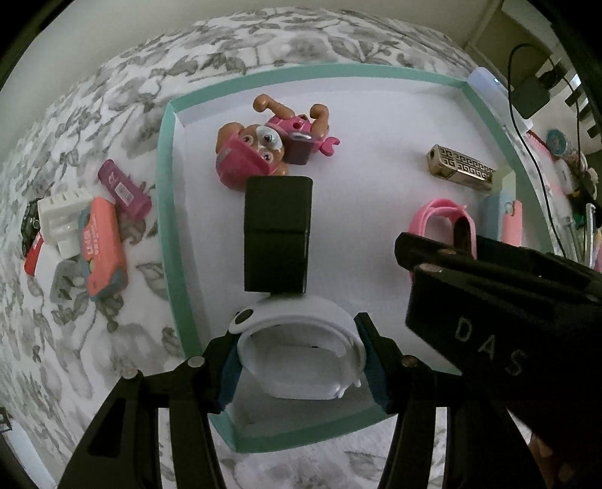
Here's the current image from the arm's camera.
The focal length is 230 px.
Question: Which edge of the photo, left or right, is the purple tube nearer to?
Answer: left

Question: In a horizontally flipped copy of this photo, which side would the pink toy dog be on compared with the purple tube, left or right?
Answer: left

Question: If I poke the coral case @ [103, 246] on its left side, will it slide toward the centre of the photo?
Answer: yes

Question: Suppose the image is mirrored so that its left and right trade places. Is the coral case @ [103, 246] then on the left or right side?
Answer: right

